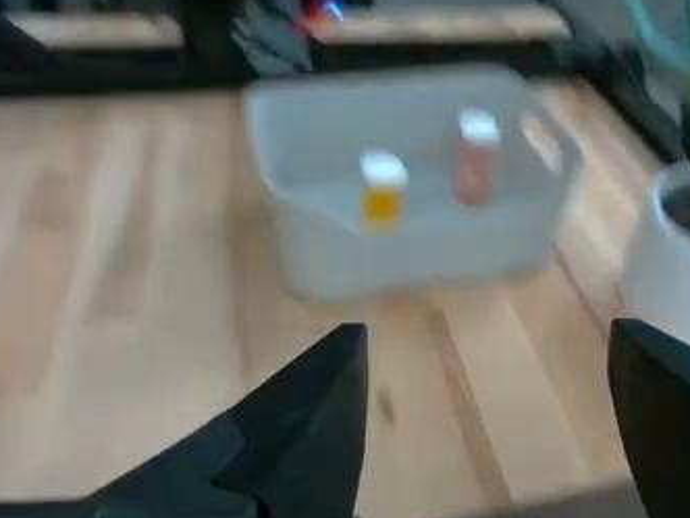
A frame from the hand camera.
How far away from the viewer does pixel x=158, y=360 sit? Looks like 385 millimetres.
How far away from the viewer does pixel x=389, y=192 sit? Looks like 415 millimetres.
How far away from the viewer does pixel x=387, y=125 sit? Looks like 492 millimetres.
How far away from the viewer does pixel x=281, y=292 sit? Looks like 426 millimetres.
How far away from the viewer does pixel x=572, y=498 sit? Looks like 252 millimetres.
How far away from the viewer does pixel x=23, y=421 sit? Looks like 356 millimetres.
